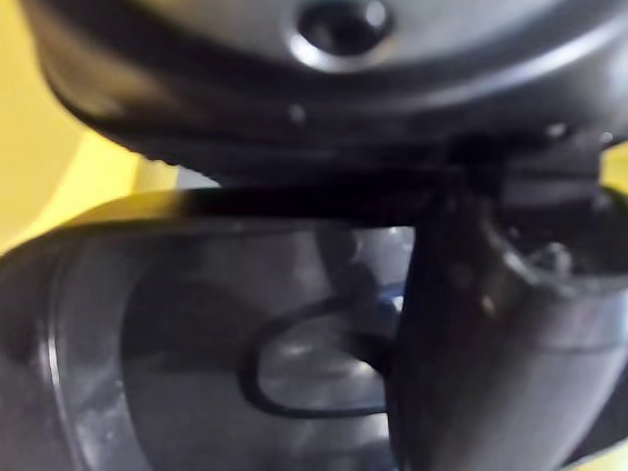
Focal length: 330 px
The distance between the lens and the spot at pixel x=97, y=231 is 7.8 cm.
Of the spot at pixel x=461, y=54 and the spot at pixel x=282, y=261, the one nearer the lens is the spot at pixel x=461, y=54.
The camera is separated from the spot at pixel x=61, y=384 by 9.1 cm.
distance from the spot at pixel x=367, y=262 to the spot at pixel x=158, y=208 is roughly 5.6 cm
The real-world distance between the spot at pixel x=461, y=54 and the spot at pixel x=282, y=261 is approximately 6.7 cm.
The range from the camera to the spot at pixel x=367, y=262 is 9.7 cm.
The spot at pixel x=37, y=274 lies at a distance from the spot at pixel x=61, y=384 of about 3.2 cm.
